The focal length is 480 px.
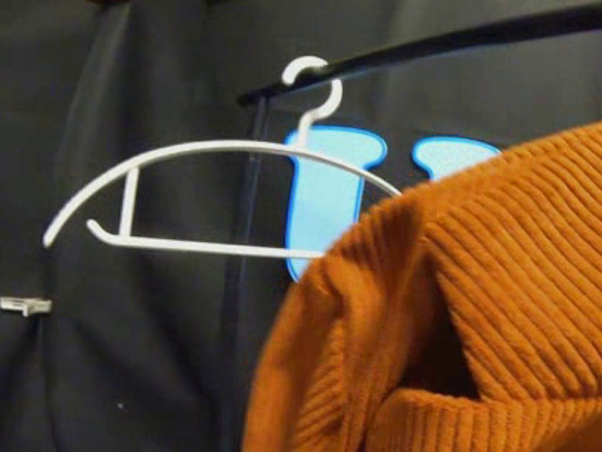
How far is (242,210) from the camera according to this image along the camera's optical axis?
50.2 centimetres

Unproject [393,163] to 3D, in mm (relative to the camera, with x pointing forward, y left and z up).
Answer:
(670, -132, 104)

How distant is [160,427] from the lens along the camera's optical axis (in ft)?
2.620

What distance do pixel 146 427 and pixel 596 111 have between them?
3.263ft

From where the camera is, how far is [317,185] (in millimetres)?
705

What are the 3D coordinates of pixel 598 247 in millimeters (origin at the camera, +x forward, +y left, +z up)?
(87, -64, -5)

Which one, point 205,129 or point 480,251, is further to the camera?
point 205,129

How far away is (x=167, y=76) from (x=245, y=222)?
0.513 metres

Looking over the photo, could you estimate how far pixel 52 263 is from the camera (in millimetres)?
895

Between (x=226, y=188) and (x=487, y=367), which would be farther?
(x=226, y=188)

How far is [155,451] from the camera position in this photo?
2.620 feet

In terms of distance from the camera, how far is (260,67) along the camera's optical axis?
0.767 m

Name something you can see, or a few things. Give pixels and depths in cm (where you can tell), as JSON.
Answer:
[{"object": "black rail", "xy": [590, 14], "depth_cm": 17.5}, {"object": "empty hanger", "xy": [179, 191]}, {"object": "jacket", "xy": [561, 294], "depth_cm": 8.6}]

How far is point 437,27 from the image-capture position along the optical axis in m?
0.658

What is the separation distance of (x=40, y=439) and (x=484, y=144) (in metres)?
1.073

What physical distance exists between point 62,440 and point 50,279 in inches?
15.78

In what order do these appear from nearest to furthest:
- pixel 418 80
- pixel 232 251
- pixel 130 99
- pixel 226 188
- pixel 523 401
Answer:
pixel 523 401 → pixel 232 251 → pixel 418 80 → pixel 226 188 → pixel 130 99

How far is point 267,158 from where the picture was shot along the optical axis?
74.7 centimetres
